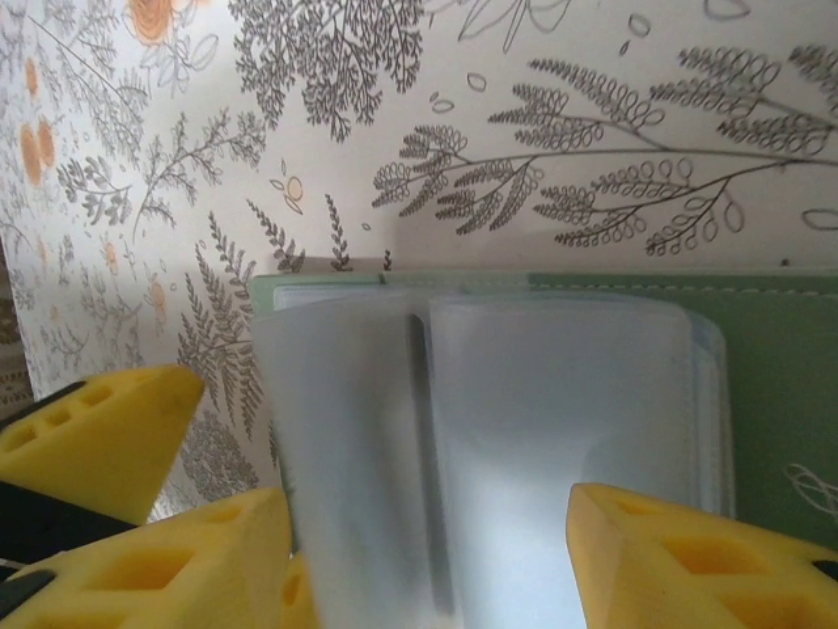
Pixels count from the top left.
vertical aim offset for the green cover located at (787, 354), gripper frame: 0.031 m up.
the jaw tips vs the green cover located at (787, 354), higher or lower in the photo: Lower.
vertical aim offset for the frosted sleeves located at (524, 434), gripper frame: 0.008 m up.
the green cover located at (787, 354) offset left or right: 0.059 m to the right.
